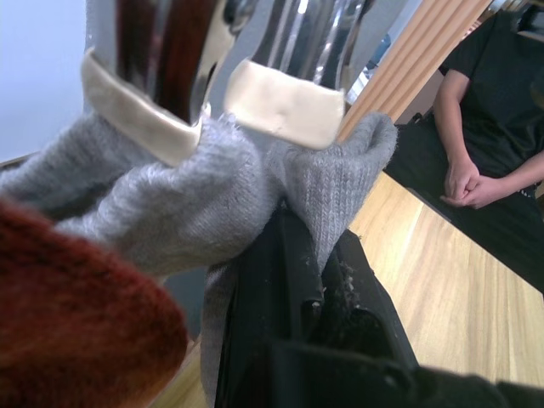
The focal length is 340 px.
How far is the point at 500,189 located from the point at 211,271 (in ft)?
3.284

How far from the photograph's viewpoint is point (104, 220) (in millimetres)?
63

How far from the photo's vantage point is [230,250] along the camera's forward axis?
0.231 feet

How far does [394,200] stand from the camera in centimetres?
41.8

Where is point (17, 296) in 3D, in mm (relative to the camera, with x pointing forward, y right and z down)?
(70, -54, 20)

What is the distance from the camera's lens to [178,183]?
0.060m

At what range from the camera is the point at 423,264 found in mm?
349

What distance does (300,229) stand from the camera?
6.5 centimetres

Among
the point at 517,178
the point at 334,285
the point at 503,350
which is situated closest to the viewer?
the point at 334,285

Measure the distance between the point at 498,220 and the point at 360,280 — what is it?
100.9 centimetres

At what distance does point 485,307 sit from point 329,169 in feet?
1.116

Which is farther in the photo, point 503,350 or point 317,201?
point 503,350

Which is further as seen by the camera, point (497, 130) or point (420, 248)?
point (497, 130)

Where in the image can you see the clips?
(285, 106)

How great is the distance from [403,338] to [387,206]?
36.6 cm

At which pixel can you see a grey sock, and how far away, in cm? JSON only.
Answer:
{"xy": [255, 195], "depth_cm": 6.7}

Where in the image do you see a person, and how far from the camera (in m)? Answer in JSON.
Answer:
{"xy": [493, 128], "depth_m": 0.903}

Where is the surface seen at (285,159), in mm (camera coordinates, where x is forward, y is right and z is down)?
(73, 3, -10)

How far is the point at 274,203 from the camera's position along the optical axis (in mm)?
71

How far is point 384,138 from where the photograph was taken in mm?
77
